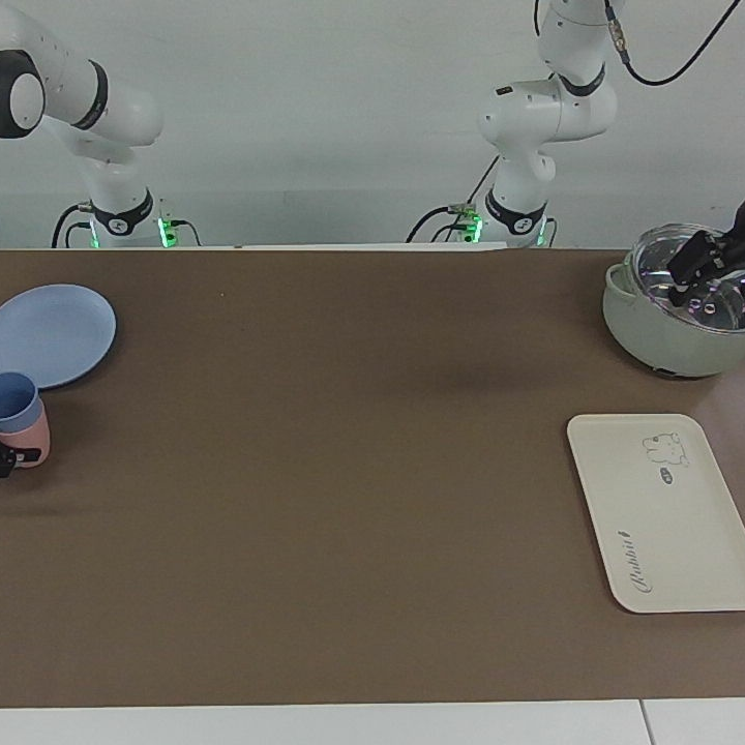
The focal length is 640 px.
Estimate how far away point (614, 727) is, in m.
0.773
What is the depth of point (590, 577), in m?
0.880
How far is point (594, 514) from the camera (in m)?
0.927
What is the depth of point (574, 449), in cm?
98.7
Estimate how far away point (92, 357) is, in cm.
107.5
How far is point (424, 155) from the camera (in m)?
1.821
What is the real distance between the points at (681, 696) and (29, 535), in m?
0.891
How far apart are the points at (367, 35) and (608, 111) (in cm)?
67.1
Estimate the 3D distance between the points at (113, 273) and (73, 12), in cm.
70.7
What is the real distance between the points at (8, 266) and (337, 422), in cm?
70.9
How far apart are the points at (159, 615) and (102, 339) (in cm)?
48.4
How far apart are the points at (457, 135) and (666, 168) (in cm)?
66.5
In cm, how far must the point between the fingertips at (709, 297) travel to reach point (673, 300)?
5.6
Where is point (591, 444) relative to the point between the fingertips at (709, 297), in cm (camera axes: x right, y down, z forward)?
-3.2, 20.1, 25.2
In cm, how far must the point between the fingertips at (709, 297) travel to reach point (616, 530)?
36.1
